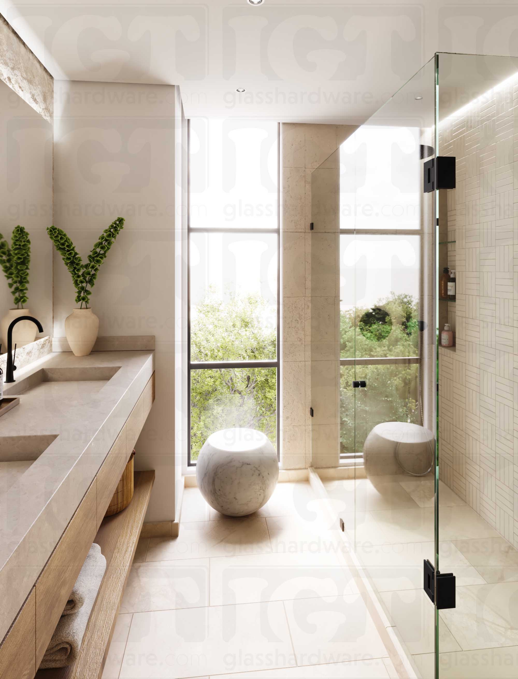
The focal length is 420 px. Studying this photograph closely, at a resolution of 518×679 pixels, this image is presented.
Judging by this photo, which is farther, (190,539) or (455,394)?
(190,539)

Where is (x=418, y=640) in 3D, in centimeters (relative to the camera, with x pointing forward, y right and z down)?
(147, 56, 105)

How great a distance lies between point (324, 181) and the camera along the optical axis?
266 cm

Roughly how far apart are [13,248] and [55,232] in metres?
0.23

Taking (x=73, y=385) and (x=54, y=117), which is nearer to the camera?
(x=73, y=385)

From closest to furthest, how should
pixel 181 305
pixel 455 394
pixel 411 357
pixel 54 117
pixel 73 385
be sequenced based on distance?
pixel 455 394, pixel 411 357, pixel 73 385, pixel 54 117, pixel 181 305

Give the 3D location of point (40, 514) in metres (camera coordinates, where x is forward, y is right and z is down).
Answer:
(0.77, -0.40, 0.32)

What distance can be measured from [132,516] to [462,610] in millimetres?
1411

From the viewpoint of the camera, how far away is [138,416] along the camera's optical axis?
1.84m

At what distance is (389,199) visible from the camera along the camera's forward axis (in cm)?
163

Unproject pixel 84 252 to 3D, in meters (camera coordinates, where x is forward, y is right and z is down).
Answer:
(2.33, -0.97, -0.48)

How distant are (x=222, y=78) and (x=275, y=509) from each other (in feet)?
8.38

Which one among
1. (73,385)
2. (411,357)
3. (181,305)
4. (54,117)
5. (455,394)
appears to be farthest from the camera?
(181,305)

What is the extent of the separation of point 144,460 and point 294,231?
6.03 feet

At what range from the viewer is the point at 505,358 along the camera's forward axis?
4.06 feet

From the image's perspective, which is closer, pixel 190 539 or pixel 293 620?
pixel 293 620

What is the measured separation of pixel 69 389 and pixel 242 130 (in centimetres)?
219

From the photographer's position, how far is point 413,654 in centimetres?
151

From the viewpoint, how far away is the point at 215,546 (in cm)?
234

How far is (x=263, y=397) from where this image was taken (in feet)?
10.3

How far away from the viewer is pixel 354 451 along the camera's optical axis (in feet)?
7.03

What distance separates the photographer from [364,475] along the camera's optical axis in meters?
1.97

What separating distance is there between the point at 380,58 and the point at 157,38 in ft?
3.48
